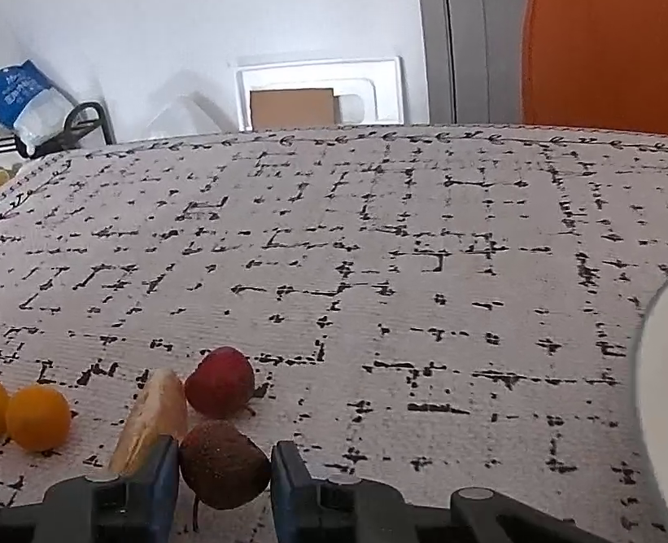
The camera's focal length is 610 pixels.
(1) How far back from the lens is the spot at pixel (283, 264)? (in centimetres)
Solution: approximately 28.7 centimetres
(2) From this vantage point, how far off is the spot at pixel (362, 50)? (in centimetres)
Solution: approximately 160.3 centimetres
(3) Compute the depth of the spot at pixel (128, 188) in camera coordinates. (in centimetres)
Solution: approximately 40.5 centimetres
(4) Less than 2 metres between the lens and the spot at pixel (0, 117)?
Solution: yes
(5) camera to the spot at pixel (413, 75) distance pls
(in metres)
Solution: approximately 1.610 metres
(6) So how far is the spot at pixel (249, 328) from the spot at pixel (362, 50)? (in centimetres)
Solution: approximately 150.2 centimetres
